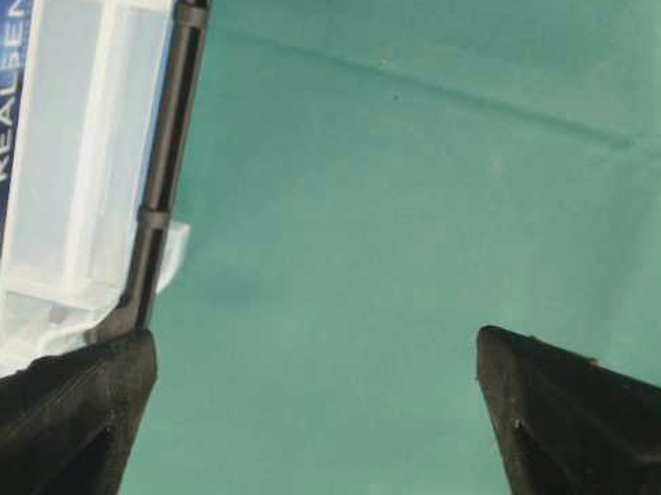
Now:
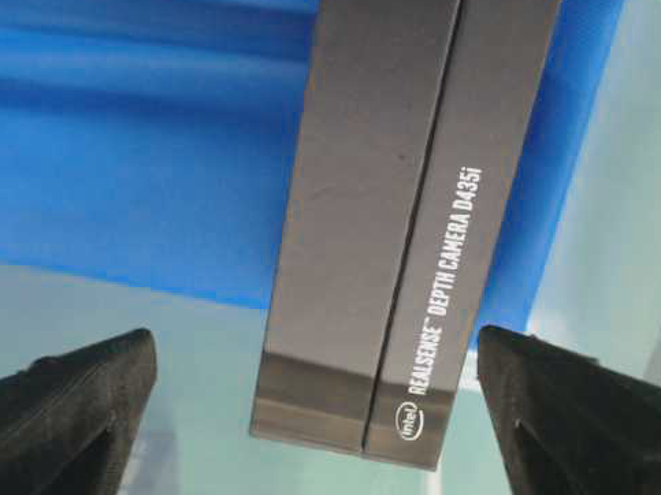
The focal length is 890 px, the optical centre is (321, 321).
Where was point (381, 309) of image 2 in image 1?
out of view
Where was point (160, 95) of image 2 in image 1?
out of view
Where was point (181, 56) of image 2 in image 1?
out of view
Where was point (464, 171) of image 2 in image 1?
out of view
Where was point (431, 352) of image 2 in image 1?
out of view
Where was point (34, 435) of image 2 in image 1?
on the gripper
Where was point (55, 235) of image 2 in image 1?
out of view
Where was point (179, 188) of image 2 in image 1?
out of view
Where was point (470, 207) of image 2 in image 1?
out of view
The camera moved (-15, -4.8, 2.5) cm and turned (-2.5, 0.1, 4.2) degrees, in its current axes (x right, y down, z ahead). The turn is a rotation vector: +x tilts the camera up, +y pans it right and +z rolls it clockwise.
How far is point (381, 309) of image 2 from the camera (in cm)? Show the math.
Same point in image 1: out of view, so can't triangulate
Depth: about 22.2 cm
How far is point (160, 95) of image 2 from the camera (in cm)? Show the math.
Same point in image 1: out of view, so can't triangulate
Depth: about 29.6 cm
